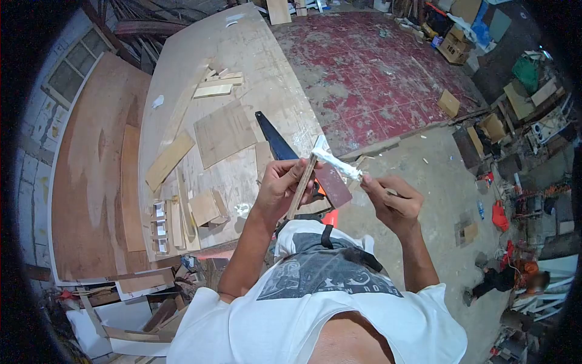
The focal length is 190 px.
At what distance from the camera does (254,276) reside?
32.8 cm

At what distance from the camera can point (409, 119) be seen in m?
1.50

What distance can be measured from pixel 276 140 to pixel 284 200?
584 mm

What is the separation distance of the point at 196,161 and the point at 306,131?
578 mm

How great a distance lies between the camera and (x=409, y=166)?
1512 millimetres

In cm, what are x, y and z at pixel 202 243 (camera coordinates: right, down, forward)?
(-45.9, 25.8, 75.3)

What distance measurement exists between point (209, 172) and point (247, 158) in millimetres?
215

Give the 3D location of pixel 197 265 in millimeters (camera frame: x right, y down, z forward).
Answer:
(-953, 708, 1419)

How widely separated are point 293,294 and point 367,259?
0.22 metres

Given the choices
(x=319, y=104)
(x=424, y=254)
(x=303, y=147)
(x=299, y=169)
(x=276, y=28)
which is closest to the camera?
(x=299, y=169)

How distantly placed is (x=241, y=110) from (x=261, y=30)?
875 millimetres

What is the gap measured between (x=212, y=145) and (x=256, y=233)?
72.5 cm

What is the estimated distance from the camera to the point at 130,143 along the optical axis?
1.12 metres

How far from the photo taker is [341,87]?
1.57m

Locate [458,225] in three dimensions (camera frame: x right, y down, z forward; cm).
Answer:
(164.7, 39.1, 140.5)

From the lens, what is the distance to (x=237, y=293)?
331 mm

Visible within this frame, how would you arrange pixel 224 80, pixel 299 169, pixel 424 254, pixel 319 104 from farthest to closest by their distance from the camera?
1. pixel 319 104
2. pixel 224 80
3. pixel 424 254
4. pixel 299 169

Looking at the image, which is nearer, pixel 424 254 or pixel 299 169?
pixel 299 169

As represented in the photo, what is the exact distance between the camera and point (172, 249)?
69.5cm

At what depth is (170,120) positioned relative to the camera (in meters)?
0.89

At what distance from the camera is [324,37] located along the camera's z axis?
1.73m

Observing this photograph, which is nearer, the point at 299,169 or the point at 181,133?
the point at 299,169

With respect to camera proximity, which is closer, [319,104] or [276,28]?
[319,104]
